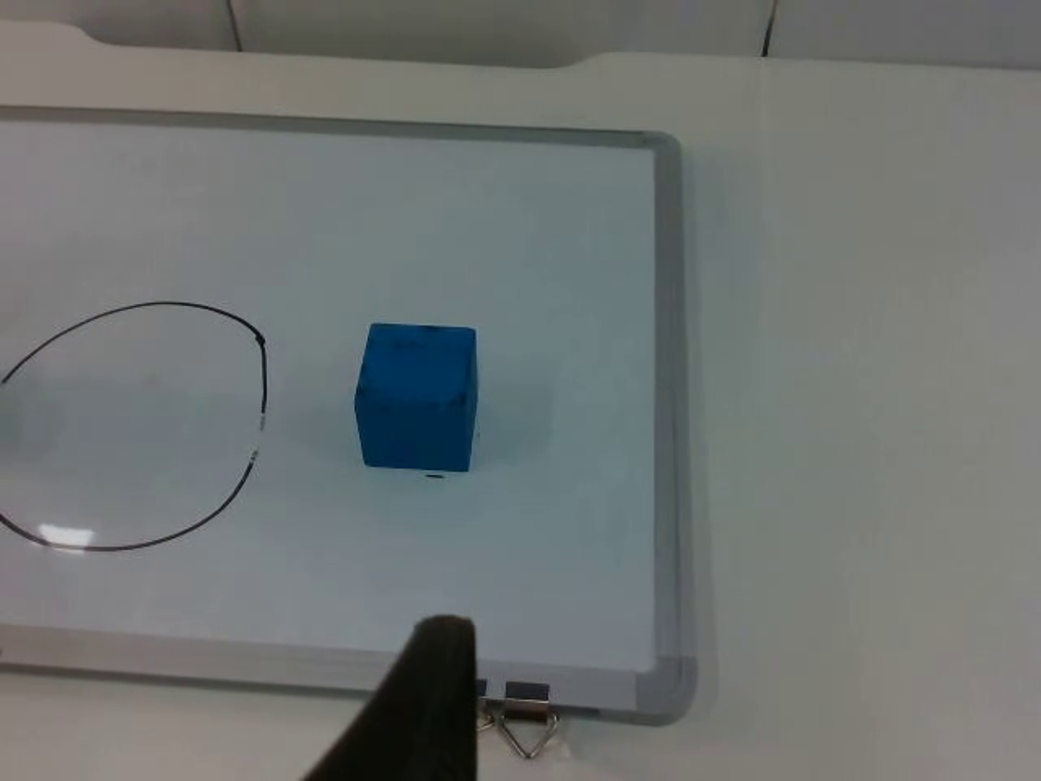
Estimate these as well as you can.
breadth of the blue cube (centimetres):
5
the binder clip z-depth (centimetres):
39
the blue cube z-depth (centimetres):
43
